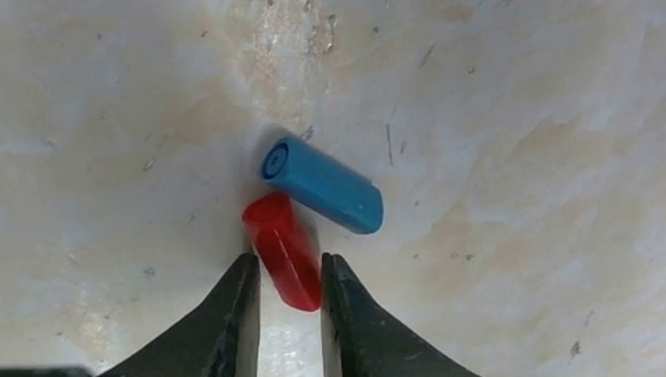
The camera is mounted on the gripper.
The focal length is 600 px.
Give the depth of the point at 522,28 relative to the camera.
14.2 cm
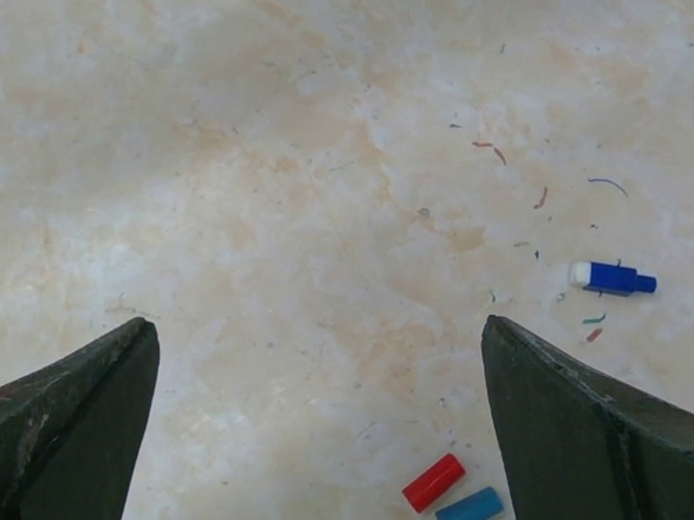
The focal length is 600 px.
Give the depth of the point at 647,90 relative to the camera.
35.0 cm
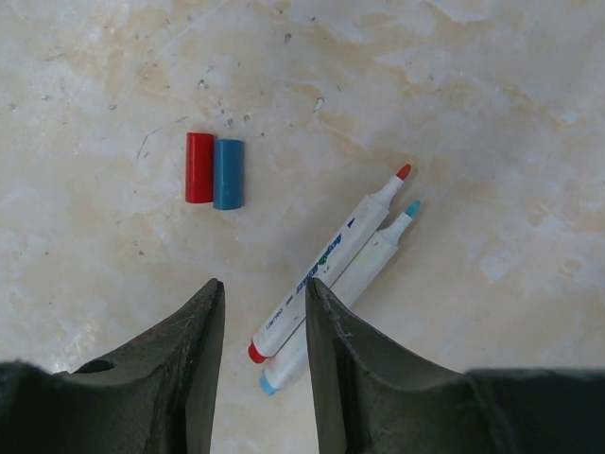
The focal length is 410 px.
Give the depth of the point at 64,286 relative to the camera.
19.9 cm
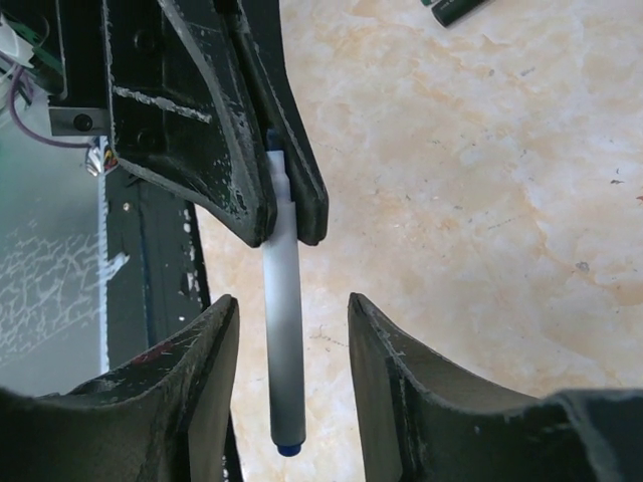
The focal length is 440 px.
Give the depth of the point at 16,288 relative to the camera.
53.2 cm
